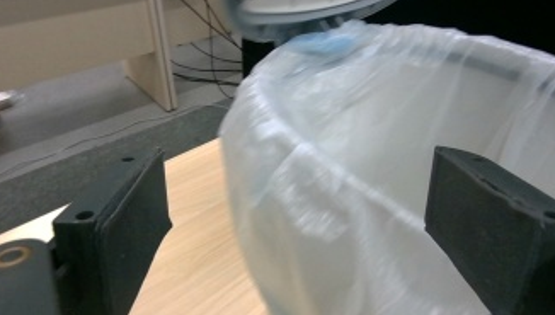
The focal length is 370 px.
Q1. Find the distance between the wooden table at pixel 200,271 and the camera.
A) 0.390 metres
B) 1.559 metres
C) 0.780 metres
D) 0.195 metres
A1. A

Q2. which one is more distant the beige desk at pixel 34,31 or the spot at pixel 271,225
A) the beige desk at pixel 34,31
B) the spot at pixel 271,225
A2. A

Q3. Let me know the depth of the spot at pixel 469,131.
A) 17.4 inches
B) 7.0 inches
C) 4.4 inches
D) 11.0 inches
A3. D

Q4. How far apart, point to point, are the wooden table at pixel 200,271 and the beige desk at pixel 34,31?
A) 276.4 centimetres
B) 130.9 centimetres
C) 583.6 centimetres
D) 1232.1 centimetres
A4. B

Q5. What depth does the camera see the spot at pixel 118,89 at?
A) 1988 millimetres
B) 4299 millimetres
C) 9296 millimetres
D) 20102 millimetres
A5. A

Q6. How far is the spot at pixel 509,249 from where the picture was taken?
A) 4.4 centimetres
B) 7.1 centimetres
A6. B

